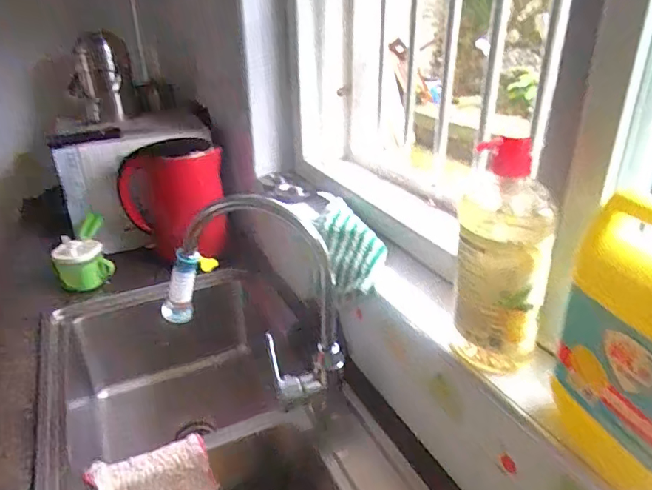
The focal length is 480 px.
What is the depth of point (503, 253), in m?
0.461
